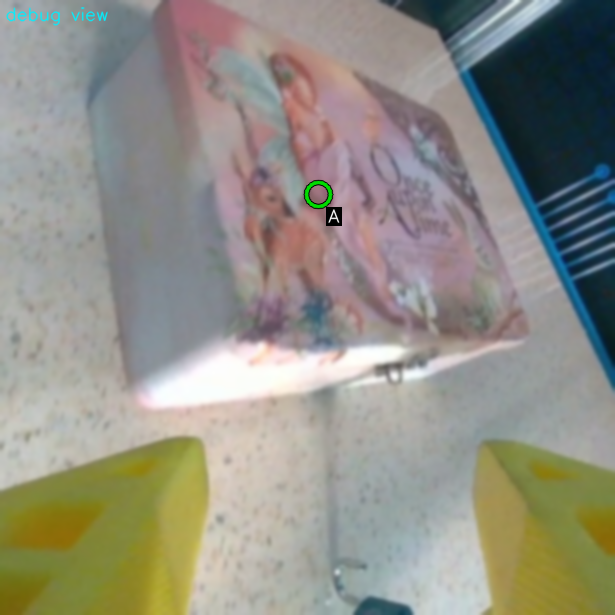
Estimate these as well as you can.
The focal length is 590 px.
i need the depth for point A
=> 274 mm
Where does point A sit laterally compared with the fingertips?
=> 11 mm left
